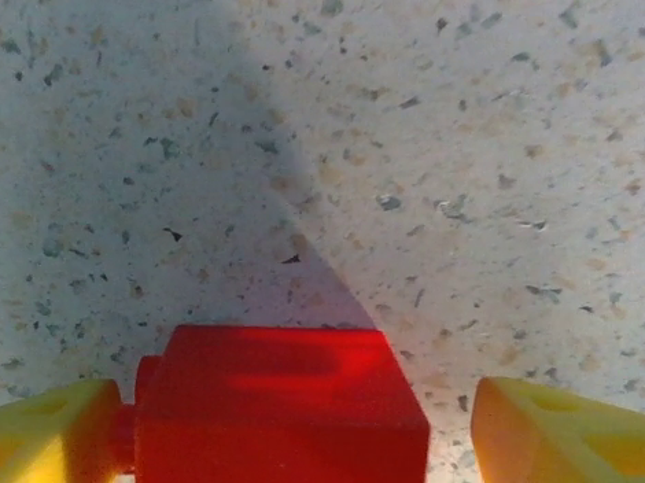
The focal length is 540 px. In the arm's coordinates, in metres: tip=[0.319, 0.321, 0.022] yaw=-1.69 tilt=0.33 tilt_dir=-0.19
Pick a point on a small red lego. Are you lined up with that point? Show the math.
Small red lego: pixel (276, 423)
Going straight down, the gripper lands at: (298, 408)
Error right in the picture ≈ -0.004 m
Error up in the picture ≈ 0.010 m (measured parallel to the ground, though from here the point appears below the landing spot)
Picture right, in the arm's axes = (cos(yaw), sin(yaw)) = (cos(-1.69), sin(-1.69)) = (-0.119, -0.993)
Picture up, in the arm's axes = (-sin(yaw), cos(yaw)) = (0.993, -0.119)
Move = error right × picture right + error up × picture up = -0.004 × (-0.119, -0.993) + 0.010 × (0.993, -0.119) = (0.010, 0.003) m
New position = tip + move = (0.319, 0.321) + (0.010, 0.003) = (0.329, 0.324) m
Distance to move = √(0.010² + 0.003²) = 0.010 m
Lined up (within 0.02 m)? 0.010 < 0.02, so yes
